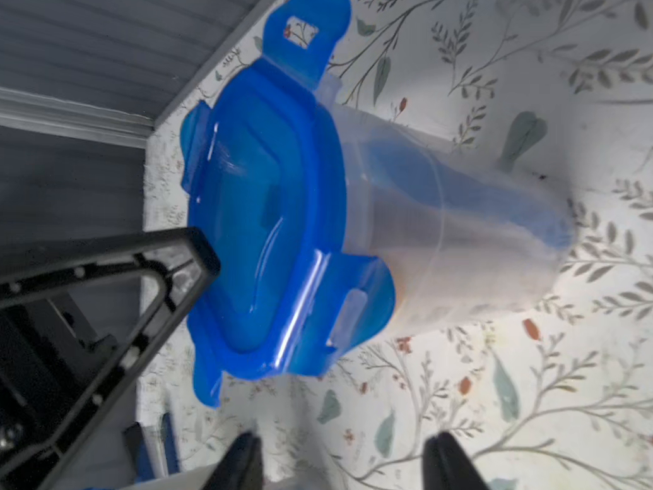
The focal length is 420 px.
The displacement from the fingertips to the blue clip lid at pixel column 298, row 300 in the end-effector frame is 1.3 cm left, 2.6 cm up and 1.9 cm forward.
